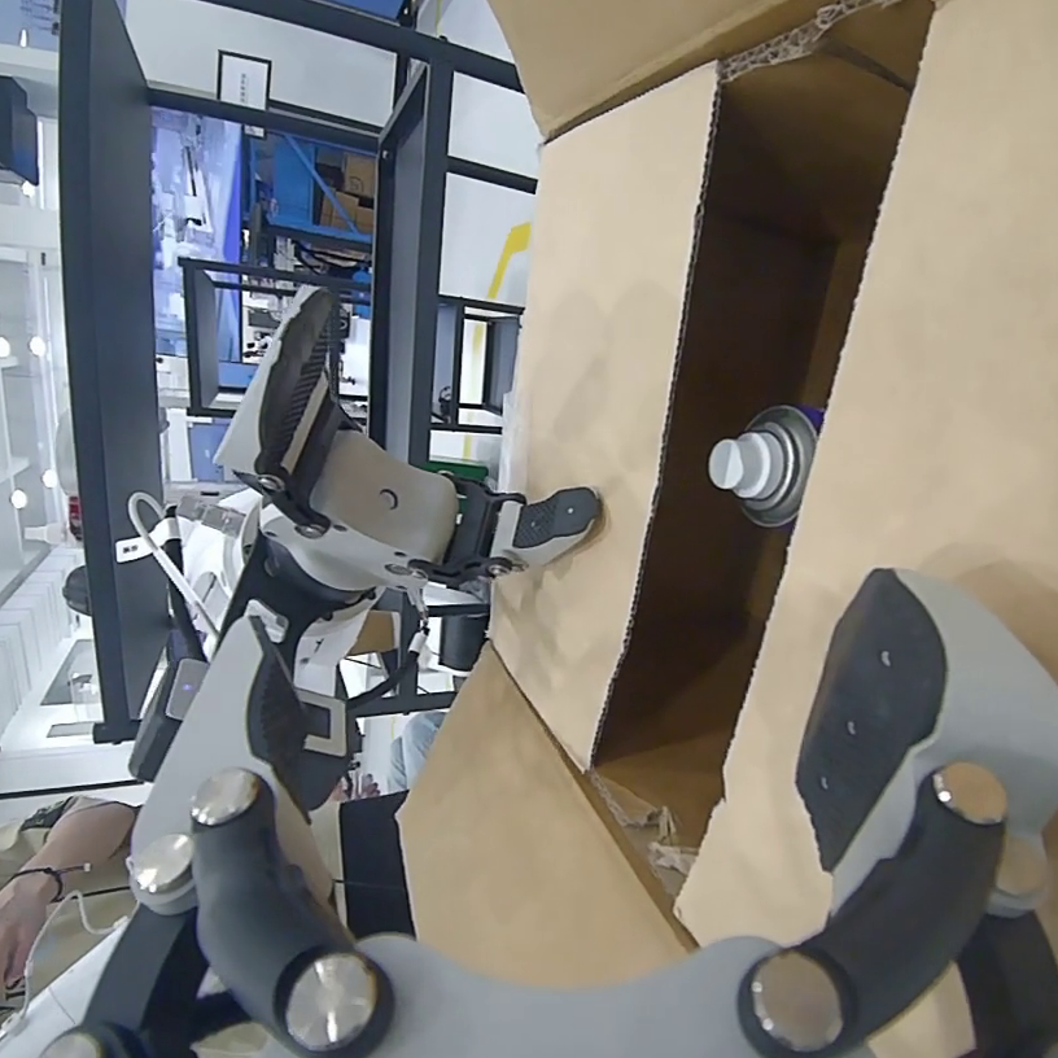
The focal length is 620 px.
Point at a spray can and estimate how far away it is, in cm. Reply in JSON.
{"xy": [761, 468], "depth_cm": 20.1}
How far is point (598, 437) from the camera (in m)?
0.245
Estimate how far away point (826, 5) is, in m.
0.129
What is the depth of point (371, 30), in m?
0.626
